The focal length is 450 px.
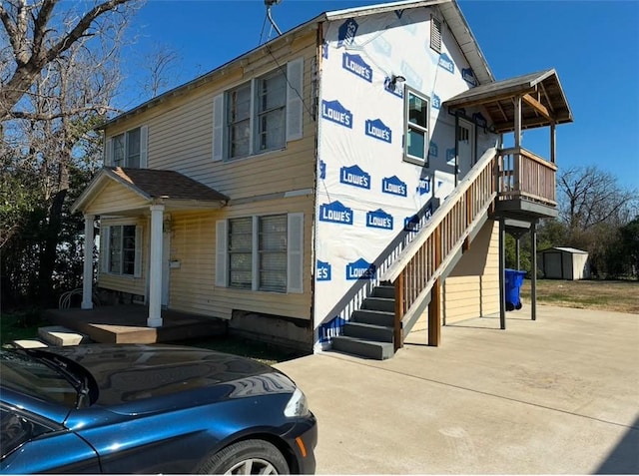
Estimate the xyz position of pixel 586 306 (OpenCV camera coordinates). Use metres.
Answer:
(8.37, 2.16, 13.95)

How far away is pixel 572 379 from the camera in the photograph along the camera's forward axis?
5.69 meters

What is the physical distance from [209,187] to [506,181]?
20.9ft

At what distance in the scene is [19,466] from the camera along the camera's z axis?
173cm

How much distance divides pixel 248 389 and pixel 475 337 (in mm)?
6845

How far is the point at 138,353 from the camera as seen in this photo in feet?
10.00

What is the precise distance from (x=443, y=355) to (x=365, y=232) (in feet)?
8.25

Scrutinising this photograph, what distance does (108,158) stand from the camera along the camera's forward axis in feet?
44.1

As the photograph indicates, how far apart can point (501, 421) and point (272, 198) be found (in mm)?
5149

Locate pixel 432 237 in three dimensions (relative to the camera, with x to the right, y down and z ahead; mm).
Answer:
(1913, -17, 7520)

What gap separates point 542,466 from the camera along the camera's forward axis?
3346 mm

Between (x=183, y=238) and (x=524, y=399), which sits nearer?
(x=524, y=399)

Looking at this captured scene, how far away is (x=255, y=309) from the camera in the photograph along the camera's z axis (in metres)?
8.20

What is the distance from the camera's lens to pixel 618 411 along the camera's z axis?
4520 millimetres

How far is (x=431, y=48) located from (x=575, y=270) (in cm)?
2368

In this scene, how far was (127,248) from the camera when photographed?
12250mm

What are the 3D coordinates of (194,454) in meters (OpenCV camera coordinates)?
(-0.60, 1.04, 2.14)

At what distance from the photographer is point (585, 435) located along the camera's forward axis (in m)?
3.91

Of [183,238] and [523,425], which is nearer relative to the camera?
[523,425]

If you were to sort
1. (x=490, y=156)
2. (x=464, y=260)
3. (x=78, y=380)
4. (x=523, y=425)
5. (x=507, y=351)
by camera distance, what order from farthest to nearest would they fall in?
(x=464, y=260), (x=490, y=156), (x=507, y=351), (x=523, y=425), (x=78, y=380)

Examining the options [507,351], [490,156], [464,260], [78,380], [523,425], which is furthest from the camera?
[464,260]

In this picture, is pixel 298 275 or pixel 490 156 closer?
pixel 298 275

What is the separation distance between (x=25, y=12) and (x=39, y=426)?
42.9ft
